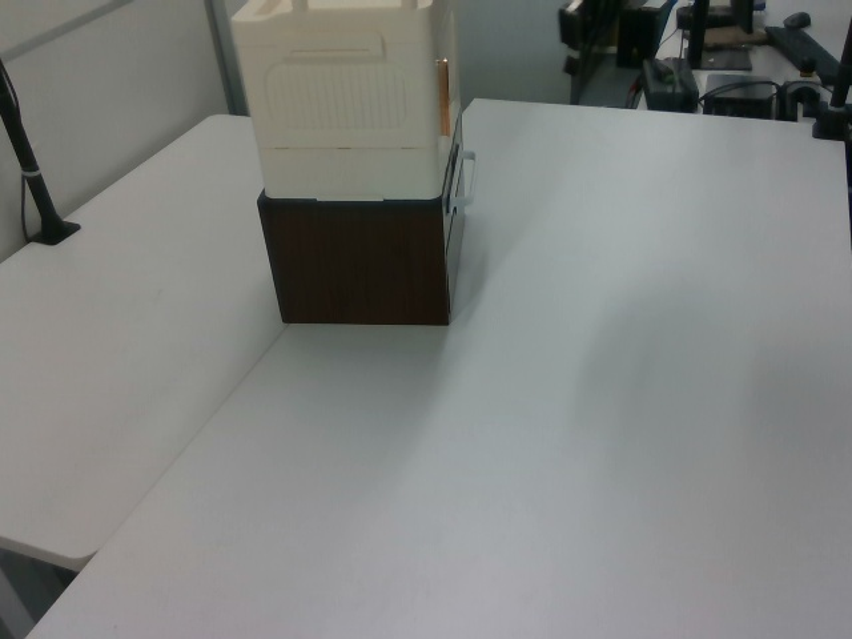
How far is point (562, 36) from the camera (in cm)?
104.9
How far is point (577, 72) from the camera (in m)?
1.093
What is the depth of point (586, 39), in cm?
105.7
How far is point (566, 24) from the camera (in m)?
1.021
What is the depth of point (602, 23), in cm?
105.8
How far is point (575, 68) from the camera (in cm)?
109.2
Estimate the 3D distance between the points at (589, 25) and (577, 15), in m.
0.055
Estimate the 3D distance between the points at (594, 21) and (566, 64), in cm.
7.1
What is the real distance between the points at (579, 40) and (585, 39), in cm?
1.6
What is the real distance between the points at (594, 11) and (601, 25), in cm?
3.6
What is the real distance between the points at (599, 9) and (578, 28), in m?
0.036
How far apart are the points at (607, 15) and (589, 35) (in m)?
0.038
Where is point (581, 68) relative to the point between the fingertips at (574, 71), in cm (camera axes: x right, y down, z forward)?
0.9, -0.3, -0.3
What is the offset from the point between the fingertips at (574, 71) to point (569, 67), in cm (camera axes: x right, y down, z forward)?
-1.0, 0.0, -1.8
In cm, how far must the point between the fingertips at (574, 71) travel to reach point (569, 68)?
2.2
